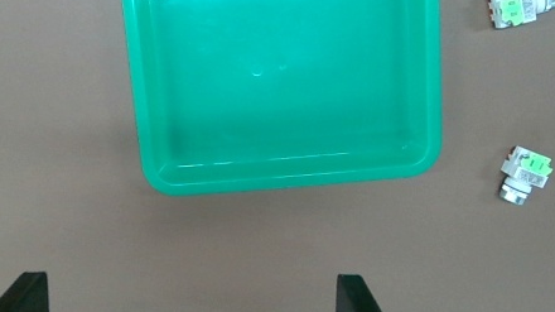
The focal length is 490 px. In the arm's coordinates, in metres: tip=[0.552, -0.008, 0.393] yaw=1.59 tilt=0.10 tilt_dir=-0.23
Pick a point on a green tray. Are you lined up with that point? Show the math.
Green tray: at (284, 57)
Spot straight below the gripper: (224, 88)
Offset right in the image: about 0.069 m
Offset up in the image: about 0.036 m
Image right, in the arm's axes = (cos(yaw), sin(yaw)) = (cos(1.59), sin(1.59)) = (-0.019, 1.000)
Image up, in the arm's axes = (-sin(yaw), cos(yaw)) = (-1.000, -0.019)
Move = offset right * image right + offset up * image up = 0.069 * (-0.019, 1.000) + 0.036 * (-1.000, -0.019) = (-0.037, 0.068) m
Target = tip + move = (0.552, -0.008) + (-0.037, 0.068) = (0.515, 0.060) m
Distance to move = sqrt((-0.037)^2 + 0.068^2) = 0.077 m
Lined up (within 0.02 m)? 0.077 >= 0.02, so no
